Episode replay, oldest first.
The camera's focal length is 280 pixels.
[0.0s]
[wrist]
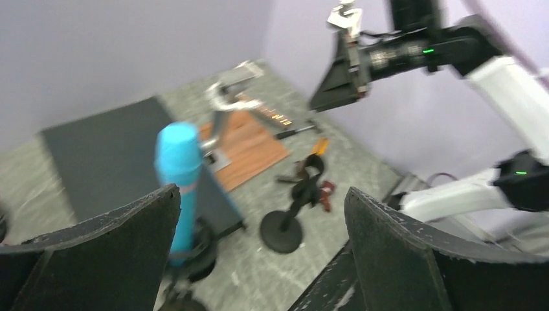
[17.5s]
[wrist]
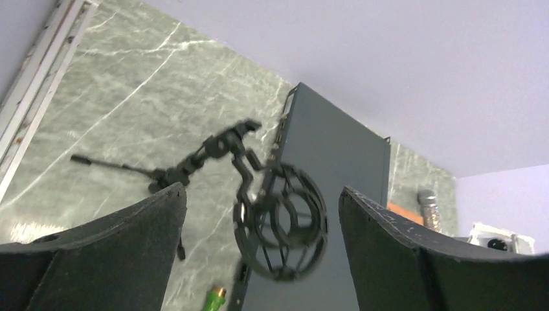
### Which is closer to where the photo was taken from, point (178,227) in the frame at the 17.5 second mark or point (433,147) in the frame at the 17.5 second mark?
point (178,227) in the frame at the 17.5 second mark

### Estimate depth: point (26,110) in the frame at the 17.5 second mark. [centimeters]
35.0 centimeters

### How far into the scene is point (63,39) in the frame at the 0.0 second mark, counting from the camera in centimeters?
59.6 centimeters

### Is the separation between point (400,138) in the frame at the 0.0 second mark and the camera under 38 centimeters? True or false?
false

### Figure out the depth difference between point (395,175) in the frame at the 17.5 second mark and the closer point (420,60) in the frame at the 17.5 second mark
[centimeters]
25.3 centimeters

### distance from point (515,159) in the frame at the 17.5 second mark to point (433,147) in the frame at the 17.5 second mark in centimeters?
24.7 centimeters

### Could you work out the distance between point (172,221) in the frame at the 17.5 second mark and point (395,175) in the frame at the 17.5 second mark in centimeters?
75.3 centimeters

